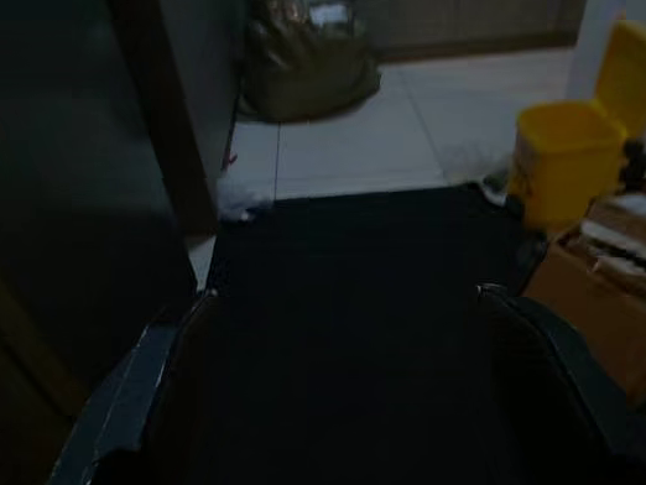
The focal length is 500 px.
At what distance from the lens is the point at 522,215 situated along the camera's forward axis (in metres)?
1.251

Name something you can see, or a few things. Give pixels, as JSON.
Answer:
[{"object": "yellow bin", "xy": [581, 147]}]

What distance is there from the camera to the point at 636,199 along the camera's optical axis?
811 mm

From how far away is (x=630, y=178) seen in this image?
33.91 inches

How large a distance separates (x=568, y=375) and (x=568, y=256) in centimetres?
82.0

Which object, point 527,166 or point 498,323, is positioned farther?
point 527,166

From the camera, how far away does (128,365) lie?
77 mm

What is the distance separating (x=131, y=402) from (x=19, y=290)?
61.7 cm

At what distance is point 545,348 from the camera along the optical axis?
0.271 ft

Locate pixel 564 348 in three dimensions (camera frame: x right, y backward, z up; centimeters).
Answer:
(3.9, -8.2, -1.7)

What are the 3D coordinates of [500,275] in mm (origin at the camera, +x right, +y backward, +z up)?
(390, -1121, -71)

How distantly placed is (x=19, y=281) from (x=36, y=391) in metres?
0.213

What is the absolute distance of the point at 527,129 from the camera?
1.192m

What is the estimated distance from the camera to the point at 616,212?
0.794 meters

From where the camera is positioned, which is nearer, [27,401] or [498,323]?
[498,323]

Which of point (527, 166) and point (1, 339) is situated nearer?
point (1, 339)

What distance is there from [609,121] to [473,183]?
1.155 ft

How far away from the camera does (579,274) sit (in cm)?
80.4
